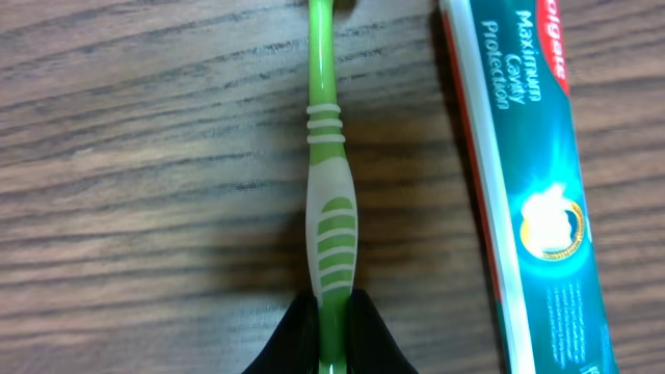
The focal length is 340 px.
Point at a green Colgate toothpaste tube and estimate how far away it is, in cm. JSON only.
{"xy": [504, 32], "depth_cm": 6.6}
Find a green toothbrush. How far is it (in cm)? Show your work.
Location: (330, 193)
Endpoints: (309, 187), (352, 187)
Apparent size = 352 - 309 = 43 px
True size: about 1.1 cm
Depth = focal length * true size / apparent size = 340 * 1.1 / 43 = 8.7 cm
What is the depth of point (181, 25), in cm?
8.2
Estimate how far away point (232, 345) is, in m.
0.102
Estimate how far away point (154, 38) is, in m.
0.082
